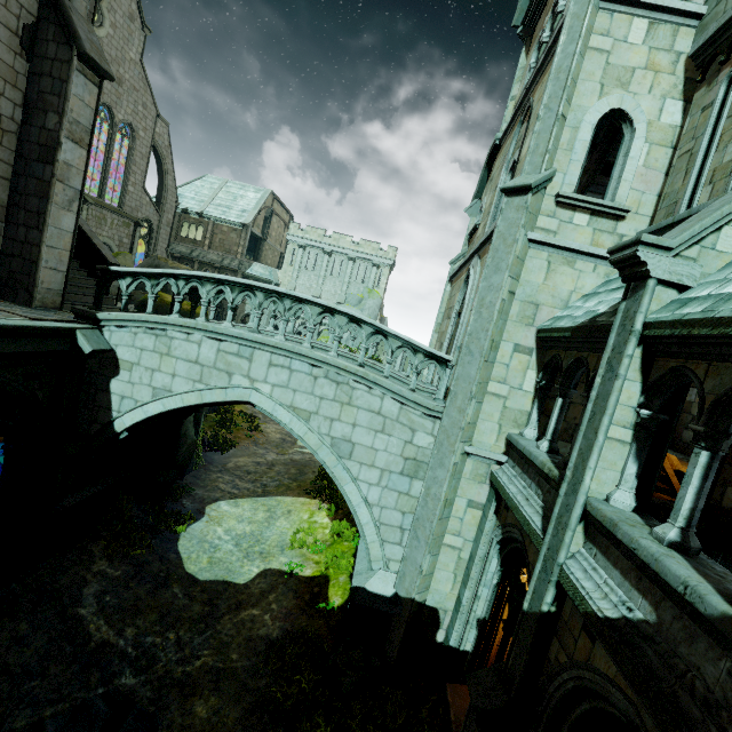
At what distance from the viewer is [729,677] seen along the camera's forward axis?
108 inches

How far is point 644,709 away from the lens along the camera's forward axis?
3330mm

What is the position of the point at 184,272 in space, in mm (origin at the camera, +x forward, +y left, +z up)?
(8781, 4349, 2236)

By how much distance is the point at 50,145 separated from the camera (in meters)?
8.61

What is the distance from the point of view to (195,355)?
885 cm

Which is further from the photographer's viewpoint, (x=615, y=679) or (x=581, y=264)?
(x=581, y=264)

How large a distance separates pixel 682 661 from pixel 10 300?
44.2ft

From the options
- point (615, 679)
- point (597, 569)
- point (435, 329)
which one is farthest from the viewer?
point (435, 329)

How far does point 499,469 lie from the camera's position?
808 centimetres

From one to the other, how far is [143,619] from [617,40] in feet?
52.8

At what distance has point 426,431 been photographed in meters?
8.55

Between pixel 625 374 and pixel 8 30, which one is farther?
pixel 8 30

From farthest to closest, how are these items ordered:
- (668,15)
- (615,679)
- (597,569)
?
(668,15) > (597,569) > (615,679)

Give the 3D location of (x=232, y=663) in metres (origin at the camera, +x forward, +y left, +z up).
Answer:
(8.06, 2.94, -6.56)

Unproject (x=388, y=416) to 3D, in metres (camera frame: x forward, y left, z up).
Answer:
(8.59, -0.52, -1.20)

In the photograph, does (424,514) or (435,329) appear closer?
(424,514)

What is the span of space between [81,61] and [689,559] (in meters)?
14.2

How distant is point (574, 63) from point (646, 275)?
18.7 ft

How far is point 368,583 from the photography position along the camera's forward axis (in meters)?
8.51

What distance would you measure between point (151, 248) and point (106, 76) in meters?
30.9

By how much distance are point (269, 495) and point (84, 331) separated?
9069 millimetres

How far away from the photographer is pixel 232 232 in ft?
146

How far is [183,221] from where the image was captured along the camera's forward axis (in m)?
44.8
